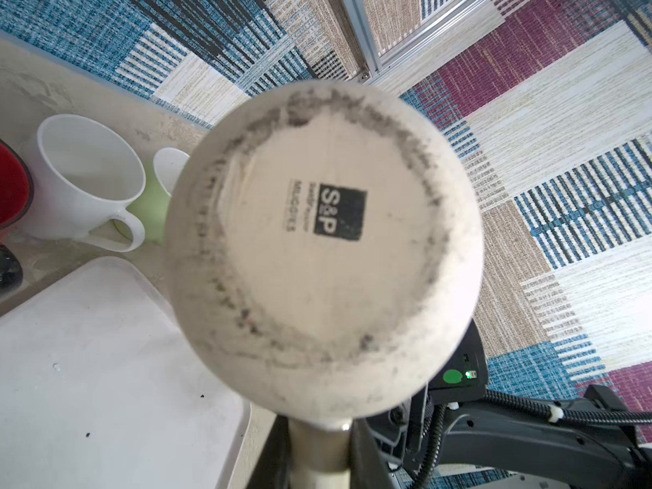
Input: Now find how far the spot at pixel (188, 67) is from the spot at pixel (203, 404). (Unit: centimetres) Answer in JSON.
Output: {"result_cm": 51.9}
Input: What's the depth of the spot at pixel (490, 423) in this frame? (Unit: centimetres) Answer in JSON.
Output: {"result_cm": 25.5}
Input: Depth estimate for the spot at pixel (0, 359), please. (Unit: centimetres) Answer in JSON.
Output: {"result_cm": 20.9}
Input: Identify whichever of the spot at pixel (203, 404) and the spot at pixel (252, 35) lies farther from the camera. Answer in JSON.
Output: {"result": "spot at pixel (252, 35)"}
